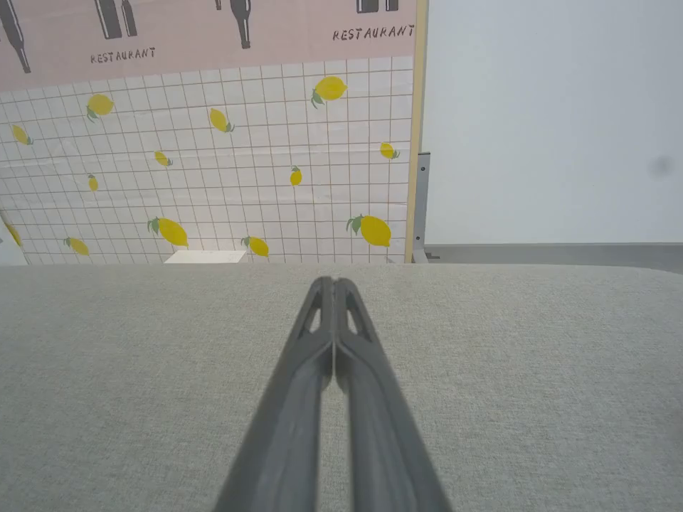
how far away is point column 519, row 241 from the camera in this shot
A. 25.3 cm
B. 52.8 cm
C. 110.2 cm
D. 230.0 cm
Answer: C
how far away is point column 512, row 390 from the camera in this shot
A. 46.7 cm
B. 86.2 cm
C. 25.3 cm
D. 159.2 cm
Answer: C
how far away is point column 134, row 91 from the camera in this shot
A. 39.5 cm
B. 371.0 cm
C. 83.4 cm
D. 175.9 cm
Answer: C
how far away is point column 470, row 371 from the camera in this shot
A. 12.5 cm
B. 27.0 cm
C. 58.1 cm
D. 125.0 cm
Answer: B
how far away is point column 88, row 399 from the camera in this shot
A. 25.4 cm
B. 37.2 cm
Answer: A
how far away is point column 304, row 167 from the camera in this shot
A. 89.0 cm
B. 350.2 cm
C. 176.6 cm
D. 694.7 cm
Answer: A
